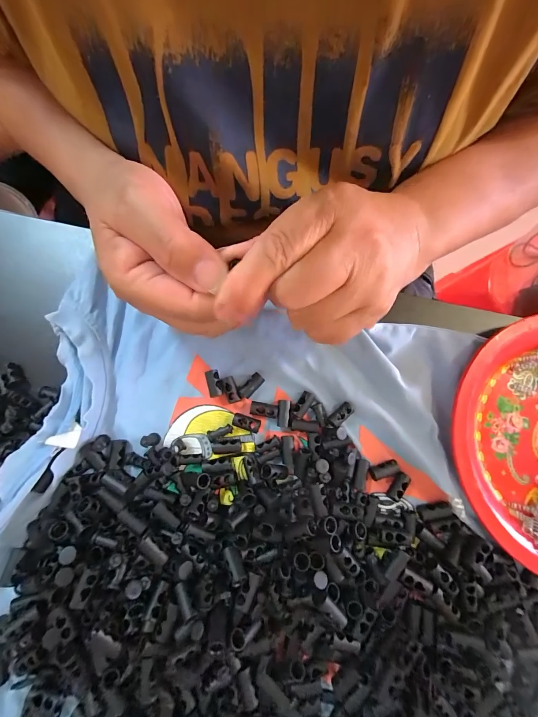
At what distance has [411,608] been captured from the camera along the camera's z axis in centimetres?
17.9

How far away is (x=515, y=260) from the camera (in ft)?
1.77

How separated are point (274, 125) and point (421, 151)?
0.301 ft

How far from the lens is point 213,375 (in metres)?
0.20

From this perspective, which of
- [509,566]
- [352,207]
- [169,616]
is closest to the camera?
[352,207]

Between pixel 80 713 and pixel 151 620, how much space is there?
0.06 metres

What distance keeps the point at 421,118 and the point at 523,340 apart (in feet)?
0.51

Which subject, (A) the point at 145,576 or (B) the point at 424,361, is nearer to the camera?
(A) the point at 145,576

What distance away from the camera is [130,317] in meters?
0.21

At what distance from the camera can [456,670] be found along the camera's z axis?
6.81 inches

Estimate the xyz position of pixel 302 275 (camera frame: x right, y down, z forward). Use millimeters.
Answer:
(15, -36, 131)

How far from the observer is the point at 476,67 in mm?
151

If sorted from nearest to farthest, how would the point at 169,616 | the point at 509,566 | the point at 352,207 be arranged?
the point at 352,207
the point at 169,616
the point at 509,566

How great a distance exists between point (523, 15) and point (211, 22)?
14.3cm

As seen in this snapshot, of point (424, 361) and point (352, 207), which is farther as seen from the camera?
point (424, 361)

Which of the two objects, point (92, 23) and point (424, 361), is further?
point (424, 361)

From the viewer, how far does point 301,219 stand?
12.9 cm

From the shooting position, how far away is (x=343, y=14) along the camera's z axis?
13.9 cm

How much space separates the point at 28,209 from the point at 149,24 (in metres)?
0.40

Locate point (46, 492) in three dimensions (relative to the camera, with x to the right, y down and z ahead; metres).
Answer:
(-0.140, 0.084, 0.188)

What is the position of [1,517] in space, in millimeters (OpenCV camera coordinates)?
(-155, 92, 174)

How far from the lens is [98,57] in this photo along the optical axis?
156 mm

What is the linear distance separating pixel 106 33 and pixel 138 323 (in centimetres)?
14.9
